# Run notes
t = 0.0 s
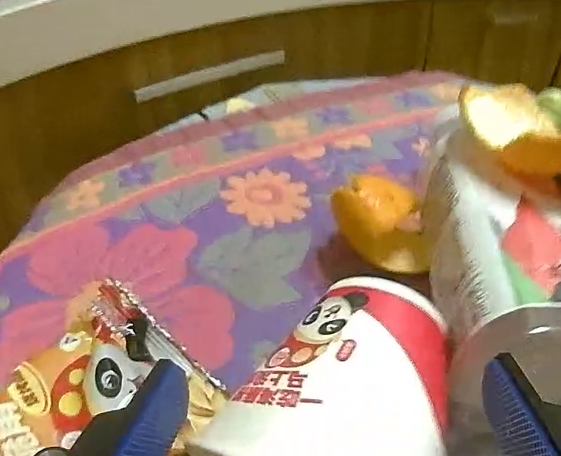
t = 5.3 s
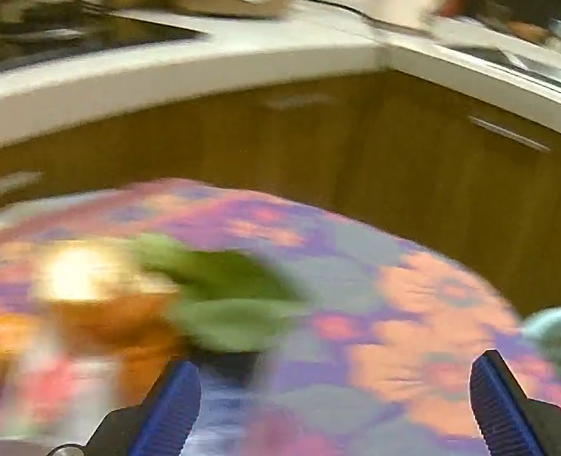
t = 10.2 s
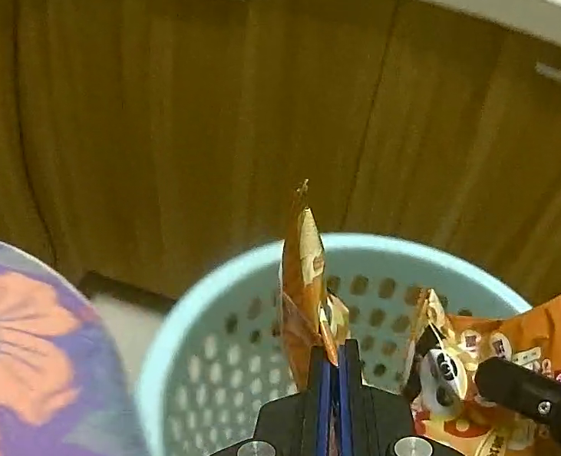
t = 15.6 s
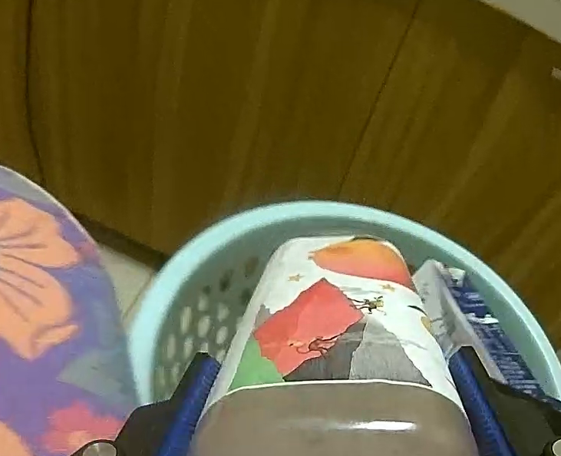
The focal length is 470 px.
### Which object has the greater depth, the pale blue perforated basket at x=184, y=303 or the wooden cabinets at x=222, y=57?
wooden cabinets

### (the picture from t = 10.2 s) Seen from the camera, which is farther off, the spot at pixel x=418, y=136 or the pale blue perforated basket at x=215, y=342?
spot at pixel x=418, y=136

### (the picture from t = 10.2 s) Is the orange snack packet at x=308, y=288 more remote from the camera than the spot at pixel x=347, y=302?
No.

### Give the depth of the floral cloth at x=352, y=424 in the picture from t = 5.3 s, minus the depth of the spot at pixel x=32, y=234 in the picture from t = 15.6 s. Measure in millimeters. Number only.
67

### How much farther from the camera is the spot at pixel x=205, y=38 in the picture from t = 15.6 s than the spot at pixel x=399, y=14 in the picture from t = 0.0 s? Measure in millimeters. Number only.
137

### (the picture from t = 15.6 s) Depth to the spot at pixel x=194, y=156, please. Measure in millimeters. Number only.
766

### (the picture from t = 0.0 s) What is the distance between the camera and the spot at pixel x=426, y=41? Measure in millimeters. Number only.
536

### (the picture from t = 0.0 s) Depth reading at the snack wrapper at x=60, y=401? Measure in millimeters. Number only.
161

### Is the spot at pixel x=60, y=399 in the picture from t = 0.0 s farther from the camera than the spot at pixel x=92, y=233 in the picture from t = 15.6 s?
No.

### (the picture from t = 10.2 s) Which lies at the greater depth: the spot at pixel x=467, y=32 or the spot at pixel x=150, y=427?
spot at pixel x=467, y=32

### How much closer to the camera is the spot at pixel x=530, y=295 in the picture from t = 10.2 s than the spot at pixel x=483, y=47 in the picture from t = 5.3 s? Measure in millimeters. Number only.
342

